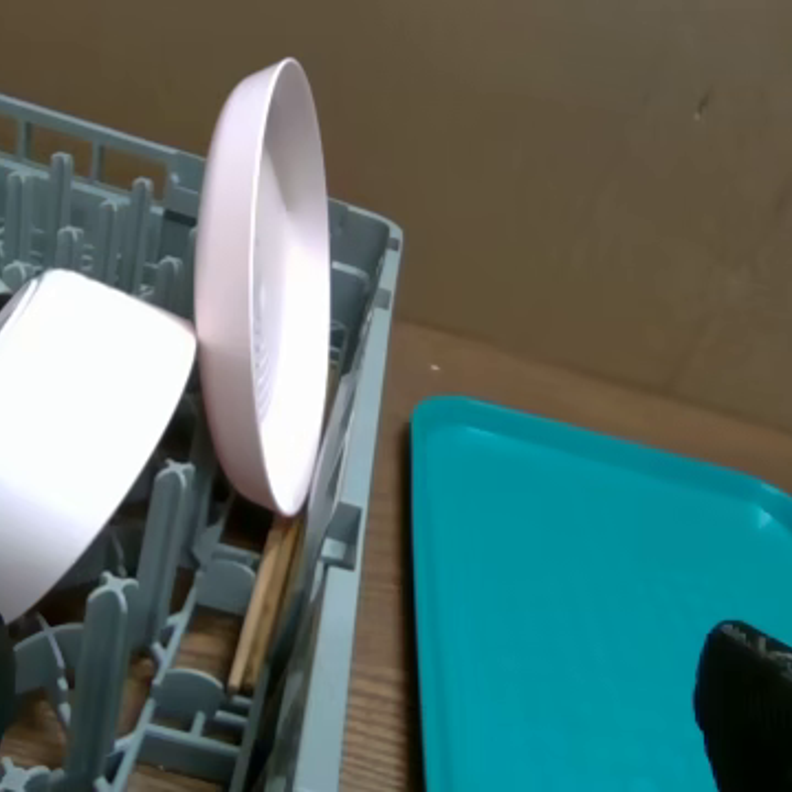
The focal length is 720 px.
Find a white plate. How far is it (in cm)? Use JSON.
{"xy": [247, 405], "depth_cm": 22.7}
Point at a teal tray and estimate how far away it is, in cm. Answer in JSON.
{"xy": [599, 542], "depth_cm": 41.9}
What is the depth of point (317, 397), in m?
0.365
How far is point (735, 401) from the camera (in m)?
0.658
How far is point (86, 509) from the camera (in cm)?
18.8
